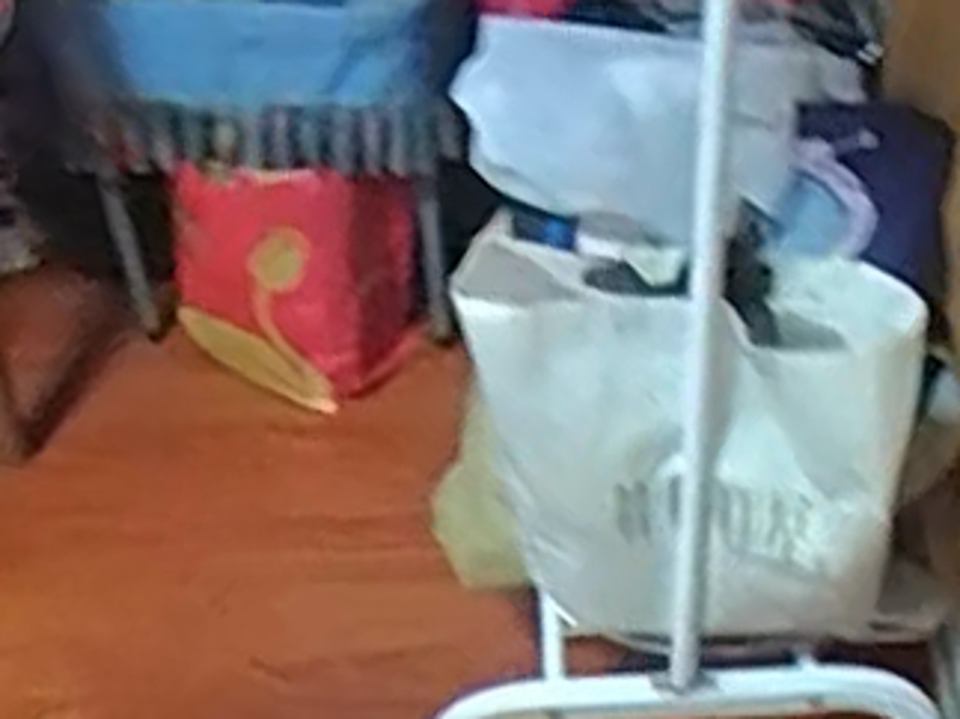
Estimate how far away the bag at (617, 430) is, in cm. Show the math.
Edges: (463, 343), (926, 343)
True size ≈ 32.5 cm
Size in the image = 926 - 463 = 463 px
Focal length ≈ 1740 px
Depth = focal length * true size / size in the image = 1740 * 32.5 / 463 = 122.1 cm
